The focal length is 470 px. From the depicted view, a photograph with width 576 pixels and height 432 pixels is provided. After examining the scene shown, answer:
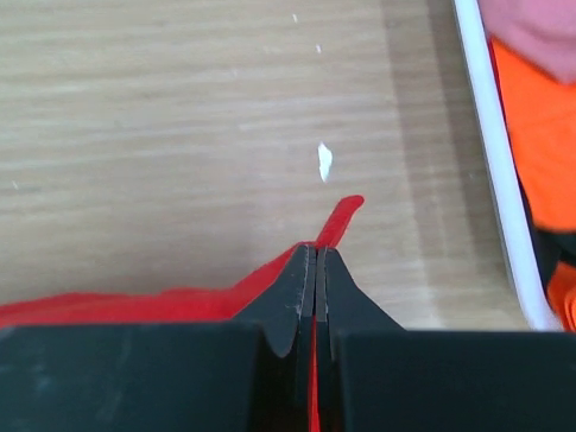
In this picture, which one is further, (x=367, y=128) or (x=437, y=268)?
(x=367, y=128)

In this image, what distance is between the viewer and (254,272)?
1.088 ft

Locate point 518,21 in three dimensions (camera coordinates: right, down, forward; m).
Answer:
(0.135, -0.114, 0.259)

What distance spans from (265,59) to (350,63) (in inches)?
2.84

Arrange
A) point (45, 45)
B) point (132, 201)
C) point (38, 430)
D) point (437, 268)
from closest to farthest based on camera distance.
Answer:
point (38, 430)
point (437, 268)
point (132, 201)
point (45, 45)

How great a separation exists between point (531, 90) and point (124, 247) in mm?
298

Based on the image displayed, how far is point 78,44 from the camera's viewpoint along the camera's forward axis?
0.402 m

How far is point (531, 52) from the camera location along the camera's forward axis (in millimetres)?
255

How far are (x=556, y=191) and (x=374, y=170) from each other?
138mm

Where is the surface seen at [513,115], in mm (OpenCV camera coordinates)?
(132, -59, 260)

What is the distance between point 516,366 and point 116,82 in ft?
1.346

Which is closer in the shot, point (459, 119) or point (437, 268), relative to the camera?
point (437, 268)

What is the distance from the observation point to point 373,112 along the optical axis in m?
0.375

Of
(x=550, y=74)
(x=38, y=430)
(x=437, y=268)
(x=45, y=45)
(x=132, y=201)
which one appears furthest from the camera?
(x=45, y=45)

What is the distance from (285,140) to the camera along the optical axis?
37.2 cm

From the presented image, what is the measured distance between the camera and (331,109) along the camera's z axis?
37.7 cm

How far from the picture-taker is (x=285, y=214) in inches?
14.08

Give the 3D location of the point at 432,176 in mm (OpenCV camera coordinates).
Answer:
(115, -31, 359)

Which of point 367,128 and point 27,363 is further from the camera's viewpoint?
point 367,128

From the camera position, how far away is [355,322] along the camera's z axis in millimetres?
85

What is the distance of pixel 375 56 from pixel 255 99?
0.356 feet

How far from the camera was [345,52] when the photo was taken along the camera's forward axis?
0.389 meters

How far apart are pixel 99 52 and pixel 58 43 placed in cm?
3.6
